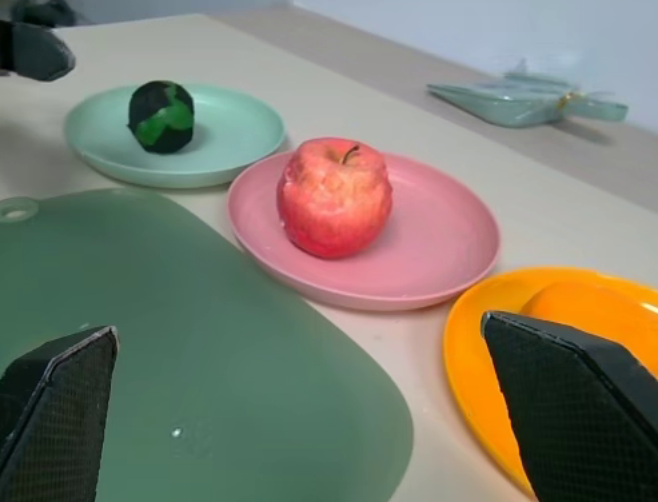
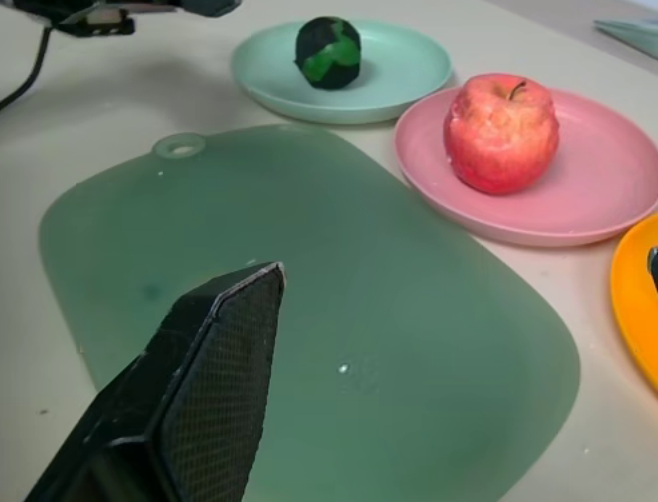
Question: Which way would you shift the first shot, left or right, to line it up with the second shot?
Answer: right

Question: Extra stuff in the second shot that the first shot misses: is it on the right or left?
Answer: left

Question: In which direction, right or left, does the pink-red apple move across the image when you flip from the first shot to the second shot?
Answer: right

